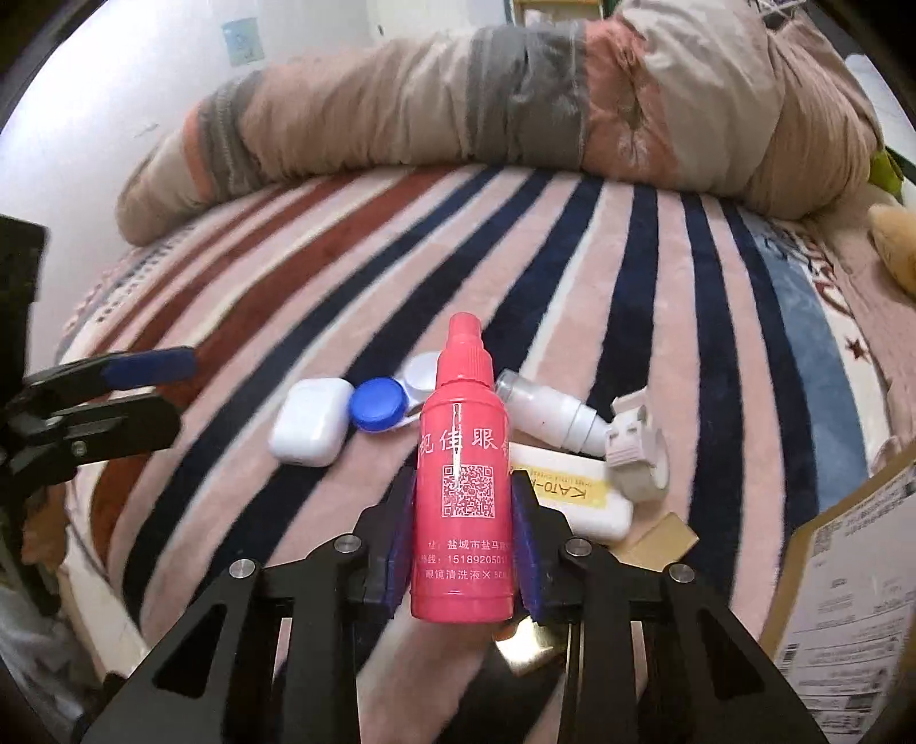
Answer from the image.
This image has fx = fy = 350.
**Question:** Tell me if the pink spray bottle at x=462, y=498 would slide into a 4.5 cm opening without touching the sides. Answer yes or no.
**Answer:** yes

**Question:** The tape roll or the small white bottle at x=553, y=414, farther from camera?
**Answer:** The small white bottle is more distant.

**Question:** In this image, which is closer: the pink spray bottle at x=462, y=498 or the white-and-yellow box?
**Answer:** The pink spray bottle is closer to the camera.

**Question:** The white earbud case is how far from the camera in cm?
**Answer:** The depth is 16.9 cm.

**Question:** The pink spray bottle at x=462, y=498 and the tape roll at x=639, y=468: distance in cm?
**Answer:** Approximately 7.3 cm.

